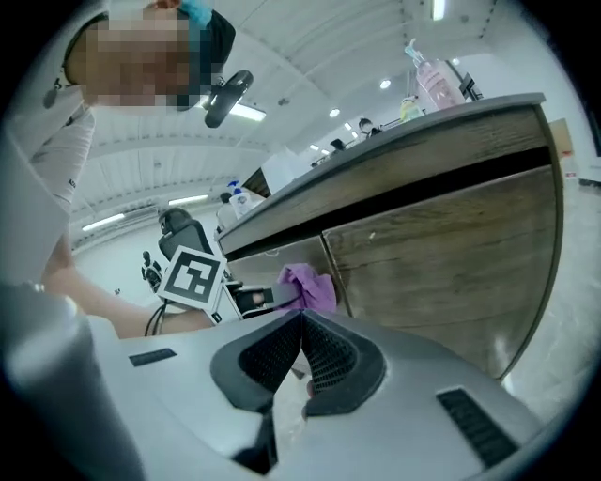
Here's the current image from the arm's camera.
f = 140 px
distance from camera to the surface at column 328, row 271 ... 246mm
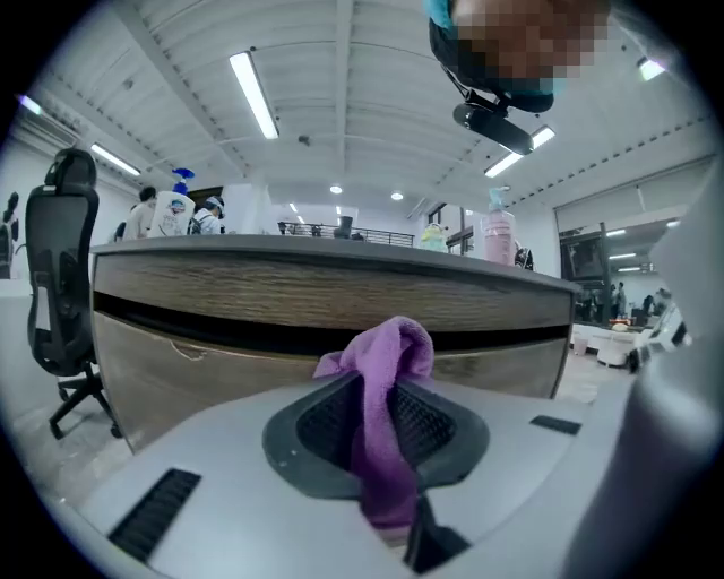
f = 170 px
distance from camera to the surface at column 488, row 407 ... 49mm
